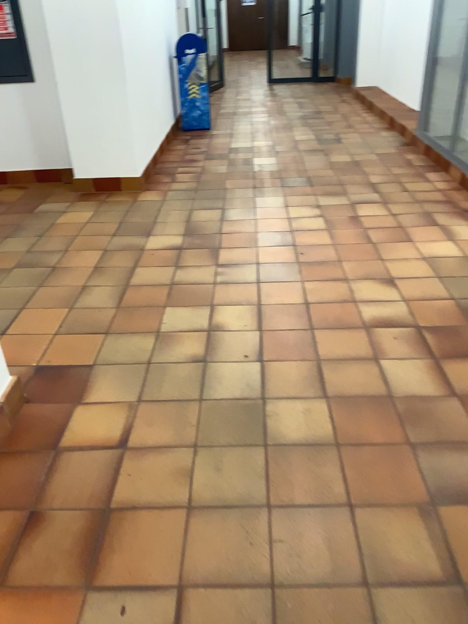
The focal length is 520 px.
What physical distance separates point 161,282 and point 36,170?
101 inches

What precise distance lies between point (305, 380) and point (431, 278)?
1177 millimetres

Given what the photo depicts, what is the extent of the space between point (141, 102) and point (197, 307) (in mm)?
2358

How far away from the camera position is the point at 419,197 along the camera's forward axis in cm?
408

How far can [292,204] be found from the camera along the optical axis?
13.1 feet

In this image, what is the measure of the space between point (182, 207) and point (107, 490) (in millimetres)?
2714

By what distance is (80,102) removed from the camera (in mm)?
4156

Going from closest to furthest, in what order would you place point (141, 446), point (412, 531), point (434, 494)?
point (412, 531), point (434, 494), point (141, 446)

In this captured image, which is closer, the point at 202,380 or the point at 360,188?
the point at 202,380

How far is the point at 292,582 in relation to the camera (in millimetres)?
1376

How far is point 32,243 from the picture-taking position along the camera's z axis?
3.52 meters

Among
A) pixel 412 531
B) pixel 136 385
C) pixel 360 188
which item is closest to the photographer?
pixel 412 531

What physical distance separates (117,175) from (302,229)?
1.77 metres

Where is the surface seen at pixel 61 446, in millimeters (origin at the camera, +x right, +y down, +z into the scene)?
(-613, 502, 1853)

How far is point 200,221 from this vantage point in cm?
375

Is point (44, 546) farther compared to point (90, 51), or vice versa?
point (90, 51)

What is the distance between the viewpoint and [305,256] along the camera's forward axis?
318 centimetres

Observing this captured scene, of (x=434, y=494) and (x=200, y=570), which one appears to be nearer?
(x=200, y=570)

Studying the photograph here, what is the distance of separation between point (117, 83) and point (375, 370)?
3123 millimetres

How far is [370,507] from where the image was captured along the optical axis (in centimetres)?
158

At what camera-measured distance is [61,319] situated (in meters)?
2.62

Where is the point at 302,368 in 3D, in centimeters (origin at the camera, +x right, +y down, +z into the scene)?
(29, 27, 220)

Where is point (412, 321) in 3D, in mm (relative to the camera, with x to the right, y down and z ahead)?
(850, 79, 2471)
